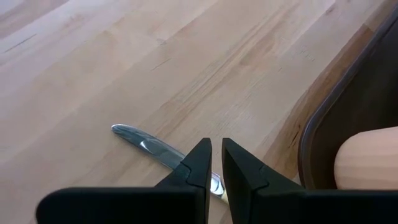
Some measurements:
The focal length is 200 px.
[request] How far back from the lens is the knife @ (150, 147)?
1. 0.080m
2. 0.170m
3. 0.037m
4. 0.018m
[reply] 2. 0.170m
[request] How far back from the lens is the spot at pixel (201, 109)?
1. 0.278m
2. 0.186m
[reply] 2. 0.186m
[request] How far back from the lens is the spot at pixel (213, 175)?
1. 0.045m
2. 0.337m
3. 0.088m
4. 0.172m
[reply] 4. 0.172m
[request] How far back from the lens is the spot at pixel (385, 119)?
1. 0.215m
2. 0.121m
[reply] 1. 0.215m
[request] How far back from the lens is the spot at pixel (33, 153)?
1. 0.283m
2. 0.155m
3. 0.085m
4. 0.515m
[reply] 2. 0.155m
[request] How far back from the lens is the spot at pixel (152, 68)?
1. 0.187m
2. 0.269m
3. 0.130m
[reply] 1. 0.187m
